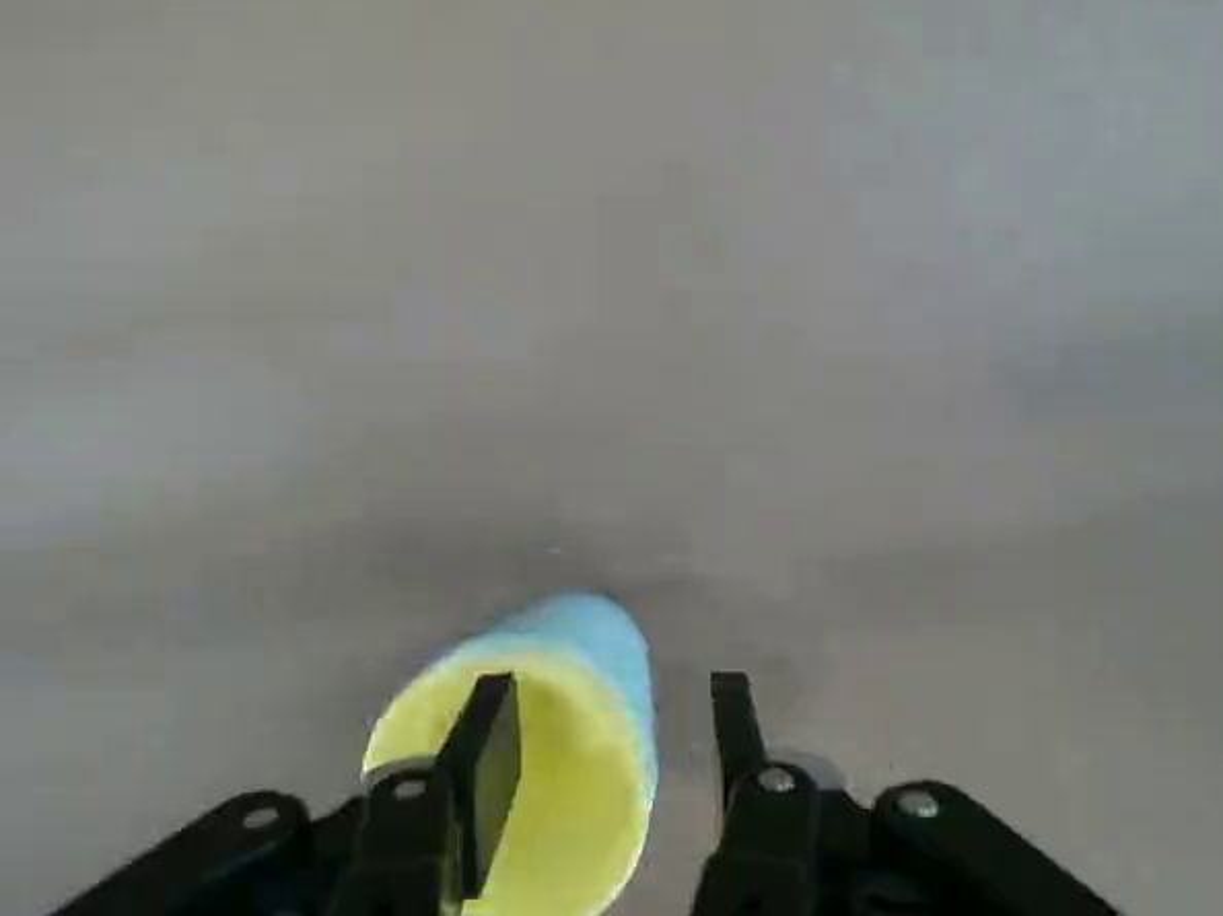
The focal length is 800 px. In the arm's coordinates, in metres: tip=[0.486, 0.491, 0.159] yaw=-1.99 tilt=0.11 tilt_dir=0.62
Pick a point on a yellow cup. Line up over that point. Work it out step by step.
Yellow cup: pixel (558, 760)
Where the gripper would land: (679, 545)
Error right in the picture ≈ -0.020 m
Error up in the picture ≈ -0.030 m
Picture right, in the arm's axes = (cos(yaw), sin(yaw)) = (cos(-1.99), sin(-1.99)) = (-0.407, -0.913)
Picture up, in the arm's axes = (-sin(yaw), cos(yaw)) = (0.913, -0.407)
Move = error right × picture right + error up × picture up = -0.020 × (-0.407, -0.913) + (-0.030) × (0.913, -0.407) = (-0.019, 0.030) m
Goal = tip + move = (0.486, 0.491) + (-0.019, 0.030) = (0.467, 0.521) m
Distance to move = √((-0.019)² + 0.030²) = 0.036 m
Lined up already (within 0.02 m)? 0.036 ≥ 0.02, so no
